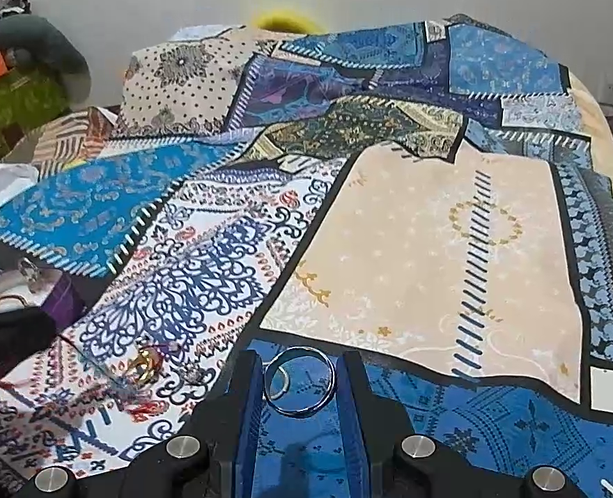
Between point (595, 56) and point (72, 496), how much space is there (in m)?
1.761

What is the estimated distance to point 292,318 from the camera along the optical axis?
0.210 m

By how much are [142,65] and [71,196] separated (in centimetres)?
38.3

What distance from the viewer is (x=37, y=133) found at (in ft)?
3.520

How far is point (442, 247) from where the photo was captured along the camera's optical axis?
260 millimetres

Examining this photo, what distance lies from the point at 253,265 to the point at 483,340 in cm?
13.2

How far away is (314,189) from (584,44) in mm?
1512

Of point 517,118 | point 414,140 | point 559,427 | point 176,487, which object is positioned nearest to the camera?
point 176,487

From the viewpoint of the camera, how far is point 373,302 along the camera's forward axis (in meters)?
0.217

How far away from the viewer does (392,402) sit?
0.093 meters

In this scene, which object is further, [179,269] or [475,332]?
[179,269]

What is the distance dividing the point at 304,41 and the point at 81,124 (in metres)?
0.682

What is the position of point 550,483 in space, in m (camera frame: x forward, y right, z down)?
(0.060, 0.045, 0.042)

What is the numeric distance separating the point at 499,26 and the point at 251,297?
1462mm

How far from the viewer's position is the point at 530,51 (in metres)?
0.615

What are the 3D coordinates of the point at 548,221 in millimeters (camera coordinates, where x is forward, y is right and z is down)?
(280, 178, -21)

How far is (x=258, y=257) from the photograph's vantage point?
0.250m

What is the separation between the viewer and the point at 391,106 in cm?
49.6

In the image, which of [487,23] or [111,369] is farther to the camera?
[487,23]

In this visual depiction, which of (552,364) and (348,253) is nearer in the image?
(552,364)

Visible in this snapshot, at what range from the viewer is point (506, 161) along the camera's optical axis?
13.92 inches

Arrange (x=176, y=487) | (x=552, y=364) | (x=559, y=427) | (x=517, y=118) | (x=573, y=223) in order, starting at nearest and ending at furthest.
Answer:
(x=176, y=487) < (x=559, y=427) < (x=552, y=364) < (x=573, y=223) < (x=517, y=118)

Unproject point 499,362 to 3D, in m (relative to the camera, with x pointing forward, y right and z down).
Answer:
(0.178, 0.089, 0.051)
